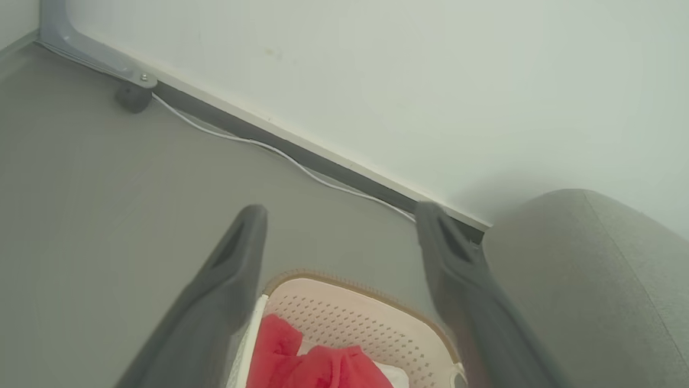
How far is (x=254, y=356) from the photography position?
1.551 feet

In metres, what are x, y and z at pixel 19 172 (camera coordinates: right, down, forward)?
(-0.474, -0.032, 0.530)

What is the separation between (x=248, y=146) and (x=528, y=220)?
0.594 m

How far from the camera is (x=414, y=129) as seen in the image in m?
0.782

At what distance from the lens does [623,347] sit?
0.482 metres

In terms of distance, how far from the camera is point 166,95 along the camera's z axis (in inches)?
29.51

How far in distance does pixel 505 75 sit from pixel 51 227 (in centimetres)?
77.4

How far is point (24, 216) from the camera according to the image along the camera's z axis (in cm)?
49.7

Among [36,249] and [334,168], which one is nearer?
[36,249]

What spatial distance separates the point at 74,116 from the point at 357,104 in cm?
51.2

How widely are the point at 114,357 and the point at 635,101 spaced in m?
0.949

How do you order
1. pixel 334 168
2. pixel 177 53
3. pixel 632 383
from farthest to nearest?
pixel 334 168, pixel 177 53, pixel 632 383

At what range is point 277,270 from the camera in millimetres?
639

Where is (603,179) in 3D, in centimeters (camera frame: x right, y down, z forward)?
(59.2, -3.4, 83.2)

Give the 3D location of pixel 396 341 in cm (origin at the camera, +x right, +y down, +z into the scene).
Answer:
(7.7, 21.9, 55.4)

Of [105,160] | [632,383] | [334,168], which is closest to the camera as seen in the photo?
[632,383]

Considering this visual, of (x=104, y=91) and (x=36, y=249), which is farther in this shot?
(x=104, y=91)

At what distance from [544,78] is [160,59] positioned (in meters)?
0.731

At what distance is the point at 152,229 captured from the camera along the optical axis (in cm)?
57.8

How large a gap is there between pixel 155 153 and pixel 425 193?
58.8 centimetres

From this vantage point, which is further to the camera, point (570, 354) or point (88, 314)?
point (570, 354)

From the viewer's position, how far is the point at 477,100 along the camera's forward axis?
72.3 cm

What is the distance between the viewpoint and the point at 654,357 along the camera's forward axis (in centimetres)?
45.3
